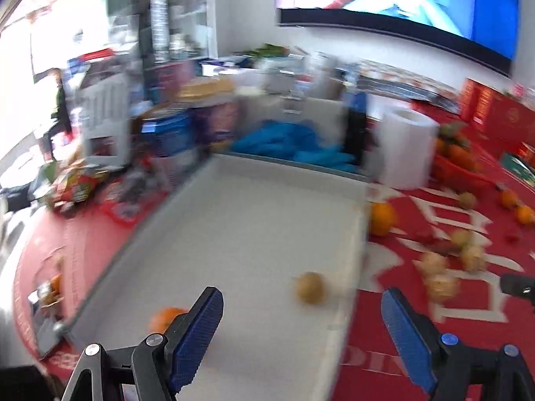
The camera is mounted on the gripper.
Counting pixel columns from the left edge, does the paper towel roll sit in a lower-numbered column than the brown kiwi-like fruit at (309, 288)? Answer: no
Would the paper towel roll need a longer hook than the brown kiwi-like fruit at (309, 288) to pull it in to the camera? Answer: yes
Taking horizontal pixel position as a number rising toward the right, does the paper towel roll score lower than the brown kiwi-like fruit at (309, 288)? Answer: no
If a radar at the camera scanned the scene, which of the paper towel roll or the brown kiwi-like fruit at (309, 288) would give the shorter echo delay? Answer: the brown kiwi-like fruit
